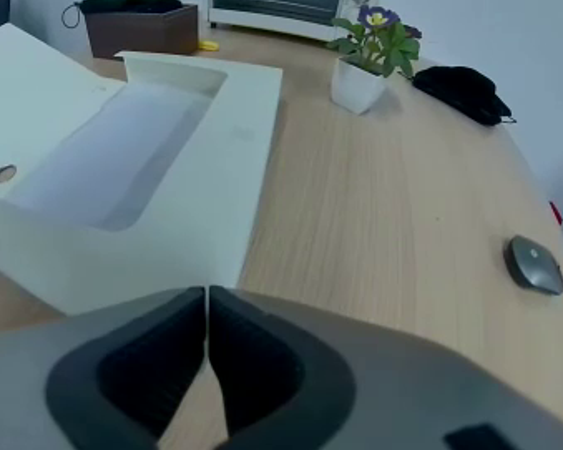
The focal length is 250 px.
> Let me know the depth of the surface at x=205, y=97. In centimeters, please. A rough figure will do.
29 cm.
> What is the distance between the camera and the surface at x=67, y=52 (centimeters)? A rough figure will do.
87 cm.
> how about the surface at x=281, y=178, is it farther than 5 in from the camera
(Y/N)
Y.
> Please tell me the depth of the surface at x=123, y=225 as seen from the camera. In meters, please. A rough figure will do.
0.18 m.
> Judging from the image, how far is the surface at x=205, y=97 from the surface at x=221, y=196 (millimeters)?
222 mm.
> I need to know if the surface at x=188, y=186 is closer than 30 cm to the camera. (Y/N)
Y.
